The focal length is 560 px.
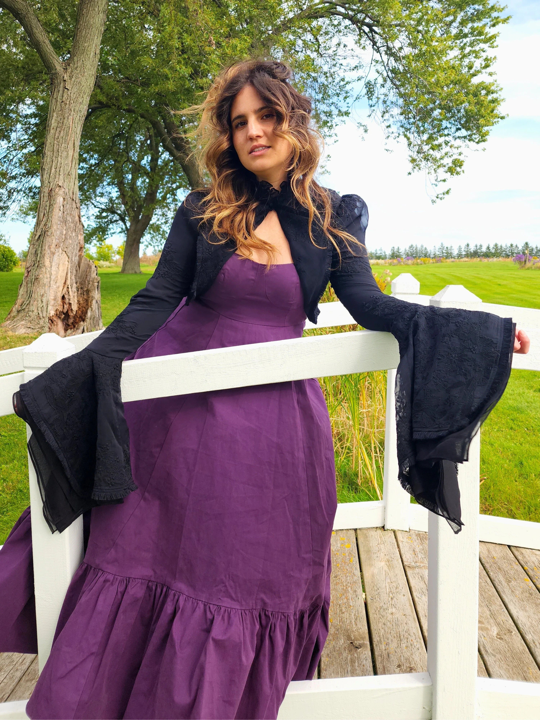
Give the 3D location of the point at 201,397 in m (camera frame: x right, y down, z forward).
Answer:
(-0.18, 0.10, 1.52)

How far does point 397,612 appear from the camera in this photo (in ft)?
7.00

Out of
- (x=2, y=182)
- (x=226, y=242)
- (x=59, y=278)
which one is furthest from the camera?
(x=2, y=182)

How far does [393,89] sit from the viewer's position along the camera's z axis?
513 inches

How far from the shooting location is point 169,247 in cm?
170

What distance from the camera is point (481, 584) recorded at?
2260 millimetres

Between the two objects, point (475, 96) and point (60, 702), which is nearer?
point (60, 702)

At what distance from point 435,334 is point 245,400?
0.53m

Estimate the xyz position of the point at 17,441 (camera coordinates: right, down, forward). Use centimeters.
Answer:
(-206, 67, 457)

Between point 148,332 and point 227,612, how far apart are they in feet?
2.50

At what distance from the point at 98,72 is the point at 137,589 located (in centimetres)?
1286

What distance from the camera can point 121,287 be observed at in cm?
1393

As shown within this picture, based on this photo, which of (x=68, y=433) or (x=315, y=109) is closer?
(x=68, y=433)

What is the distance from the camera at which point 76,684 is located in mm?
1341

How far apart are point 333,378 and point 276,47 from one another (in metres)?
8.97

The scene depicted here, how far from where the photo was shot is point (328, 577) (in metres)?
1.65

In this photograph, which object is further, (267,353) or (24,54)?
(24,54)

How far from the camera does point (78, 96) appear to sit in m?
7.99

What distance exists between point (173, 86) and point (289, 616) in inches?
418

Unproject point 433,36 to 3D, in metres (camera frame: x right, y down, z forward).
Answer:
(3.24, -6.41, 11.14)

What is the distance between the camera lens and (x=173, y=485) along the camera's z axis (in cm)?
146

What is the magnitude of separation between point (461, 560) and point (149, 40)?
11.8 m

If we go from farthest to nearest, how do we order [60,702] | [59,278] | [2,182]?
1. [2,182]
2. [59,278]
3. [60,702]
